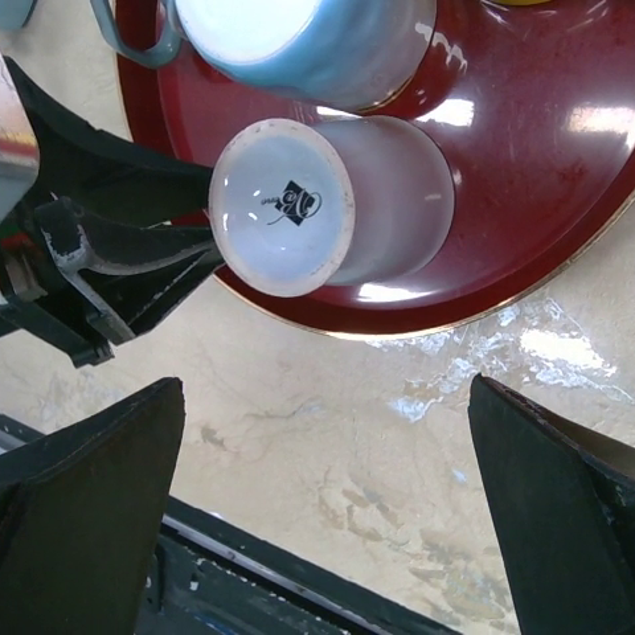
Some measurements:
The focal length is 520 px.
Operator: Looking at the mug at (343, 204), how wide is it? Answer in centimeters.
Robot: 6.3 cm
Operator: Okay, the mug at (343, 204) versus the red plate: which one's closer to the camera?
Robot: the mug
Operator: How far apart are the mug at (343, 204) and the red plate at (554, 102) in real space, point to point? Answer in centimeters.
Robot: 12.0 cm
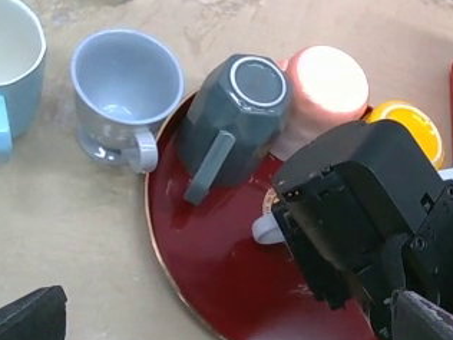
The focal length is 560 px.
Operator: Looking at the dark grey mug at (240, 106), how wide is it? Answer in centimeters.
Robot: 7.6 cm
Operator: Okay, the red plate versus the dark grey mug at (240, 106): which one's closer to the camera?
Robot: the dark grey mug
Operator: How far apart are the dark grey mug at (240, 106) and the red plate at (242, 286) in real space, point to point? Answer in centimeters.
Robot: 16.0 cm
